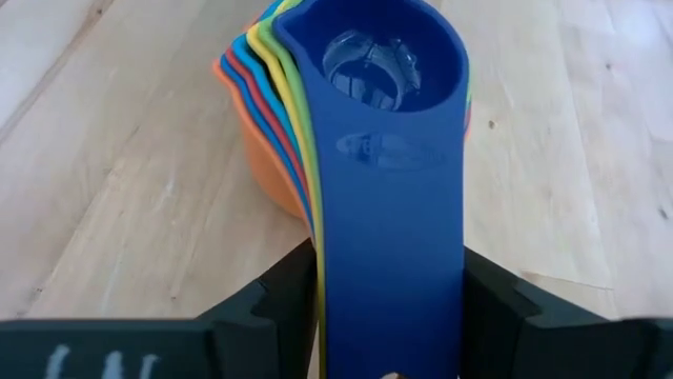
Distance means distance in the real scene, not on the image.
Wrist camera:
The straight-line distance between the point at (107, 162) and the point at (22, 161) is 3 cm.
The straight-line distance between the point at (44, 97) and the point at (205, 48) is 8 cm.
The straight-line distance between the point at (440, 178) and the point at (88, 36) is 20 cm.
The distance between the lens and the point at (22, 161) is 14 cm.
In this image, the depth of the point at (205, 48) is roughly 18 cm.
